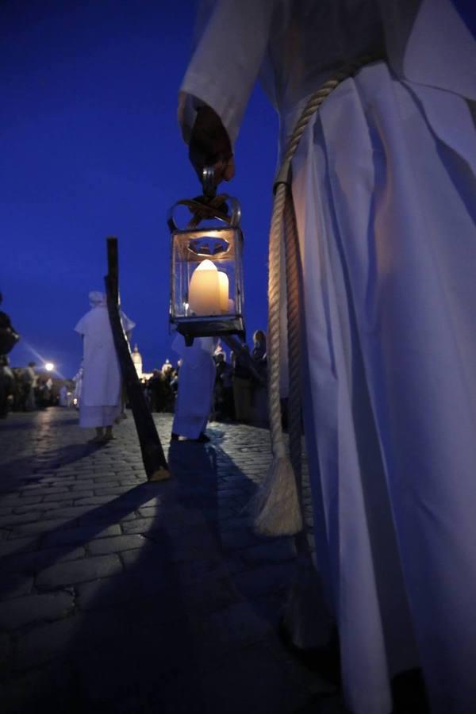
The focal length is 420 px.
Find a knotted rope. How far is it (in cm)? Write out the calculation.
Location: (282, 232)
Edges: (274, 533), (326, 81)
Apparent span = √((326 − 274)² + (533 − 81)²) = 455 px
True span ≈ 86.2 cm
Depth = focal length × true span / apparent span = 420 × 86.2 / 455 = 79.6 cm
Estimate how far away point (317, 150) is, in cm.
78.8
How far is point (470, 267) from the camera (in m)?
0.678
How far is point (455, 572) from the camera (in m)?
0.586
